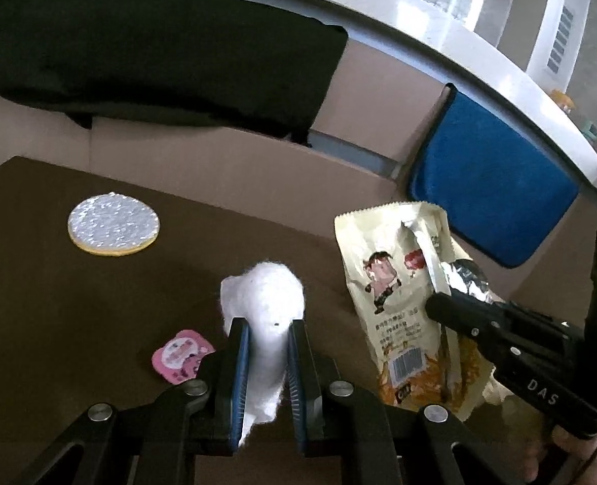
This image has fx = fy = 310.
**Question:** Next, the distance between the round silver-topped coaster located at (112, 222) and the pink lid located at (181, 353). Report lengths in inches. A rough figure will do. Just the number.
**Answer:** 7

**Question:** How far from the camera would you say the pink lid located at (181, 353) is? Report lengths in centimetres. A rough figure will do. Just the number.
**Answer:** 21

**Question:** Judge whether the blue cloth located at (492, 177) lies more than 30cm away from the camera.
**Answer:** Yes.

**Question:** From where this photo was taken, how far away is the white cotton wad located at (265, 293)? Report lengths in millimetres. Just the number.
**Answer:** 119

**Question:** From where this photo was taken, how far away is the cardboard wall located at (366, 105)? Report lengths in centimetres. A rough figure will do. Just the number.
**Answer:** 36

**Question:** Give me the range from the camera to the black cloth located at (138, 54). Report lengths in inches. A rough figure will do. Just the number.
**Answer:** 11

